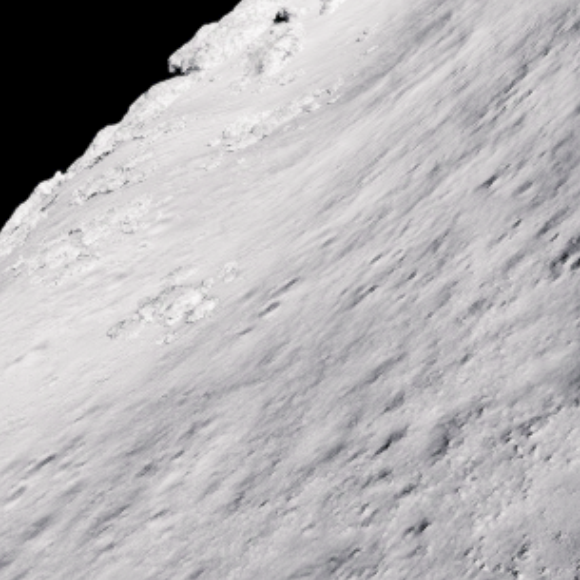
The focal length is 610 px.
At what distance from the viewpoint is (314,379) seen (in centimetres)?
1417

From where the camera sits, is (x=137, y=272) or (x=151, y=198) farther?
(x=151, y=198)

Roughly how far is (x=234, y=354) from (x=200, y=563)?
22.8 feet

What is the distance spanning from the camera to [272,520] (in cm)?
1110

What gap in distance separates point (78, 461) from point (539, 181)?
45.6 ft

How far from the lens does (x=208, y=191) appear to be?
31942mm

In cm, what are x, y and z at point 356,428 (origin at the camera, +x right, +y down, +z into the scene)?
(108, 236, 1183)

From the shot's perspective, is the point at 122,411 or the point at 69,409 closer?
the point at 122,411

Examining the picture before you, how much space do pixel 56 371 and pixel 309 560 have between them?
53.2ft

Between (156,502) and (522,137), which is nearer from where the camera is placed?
(156,502)

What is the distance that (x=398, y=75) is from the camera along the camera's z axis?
1330 inches

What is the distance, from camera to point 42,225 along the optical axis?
41.2 metres

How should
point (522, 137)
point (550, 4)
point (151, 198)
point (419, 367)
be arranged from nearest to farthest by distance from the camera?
point (419, 367) → point (522, 137) → point (550, 4) → point (151, 198)

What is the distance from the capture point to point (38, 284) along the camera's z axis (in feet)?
103

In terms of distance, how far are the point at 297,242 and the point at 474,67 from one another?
1127 centimetres

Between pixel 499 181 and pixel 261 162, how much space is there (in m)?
18.1

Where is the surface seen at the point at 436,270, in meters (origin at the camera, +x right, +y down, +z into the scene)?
(3.23, -0.56, 14.66)

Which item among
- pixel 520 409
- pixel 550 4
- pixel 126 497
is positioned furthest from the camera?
pixel 550 4

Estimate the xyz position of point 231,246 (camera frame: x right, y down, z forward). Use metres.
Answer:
(-2.54, -1.92, 25.28)

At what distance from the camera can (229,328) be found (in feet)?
63.2

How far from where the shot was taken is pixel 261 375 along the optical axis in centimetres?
1578

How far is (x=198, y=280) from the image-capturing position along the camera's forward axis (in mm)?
23797

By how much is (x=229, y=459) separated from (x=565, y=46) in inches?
677
